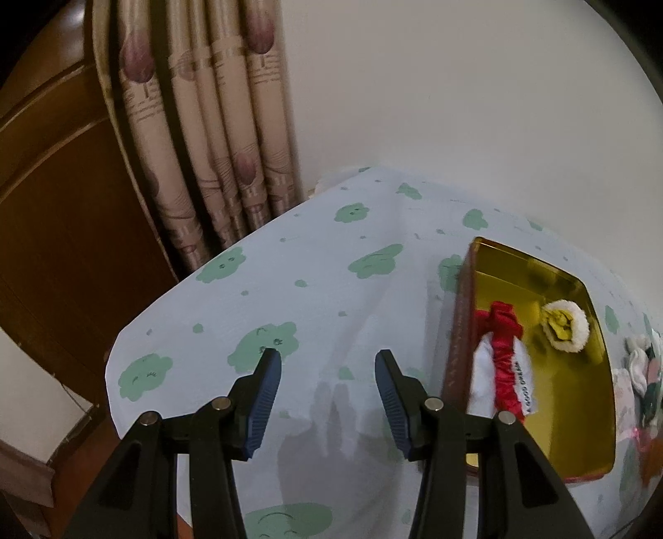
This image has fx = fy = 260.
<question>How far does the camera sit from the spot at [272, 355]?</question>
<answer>10.8 centimetres.</answer>
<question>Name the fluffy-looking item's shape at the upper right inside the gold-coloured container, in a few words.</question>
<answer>A white ring with a yellow centre</answer>
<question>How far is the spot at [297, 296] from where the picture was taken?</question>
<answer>24.8 centimetres.</answer>
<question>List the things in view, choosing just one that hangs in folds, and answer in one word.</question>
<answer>Curtains</answer>
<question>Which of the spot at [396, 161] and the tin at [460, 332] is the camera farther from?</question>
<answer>The spot at [396, 161].</answer>
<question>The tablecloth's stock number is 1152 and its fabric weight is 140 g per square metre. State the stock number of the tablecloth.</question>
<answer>1152</answer>
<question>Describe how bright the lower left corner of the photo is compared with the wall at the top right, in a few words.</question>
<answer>Darker than the wall</answer>
